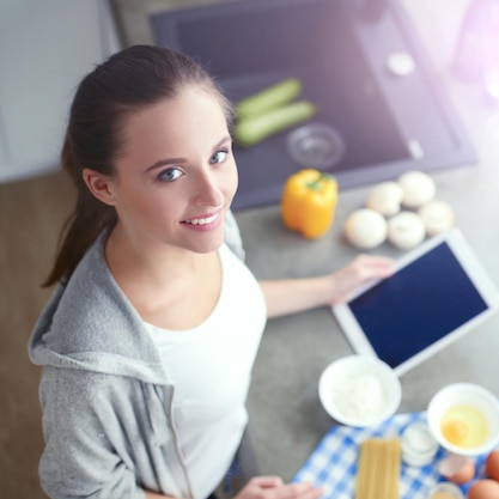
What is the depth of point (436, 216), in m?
1.729
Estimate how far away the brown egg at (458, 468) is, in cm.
142.1
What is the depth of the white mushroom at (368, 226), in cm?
168.9
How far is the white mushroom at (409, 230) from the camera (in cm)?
170.0
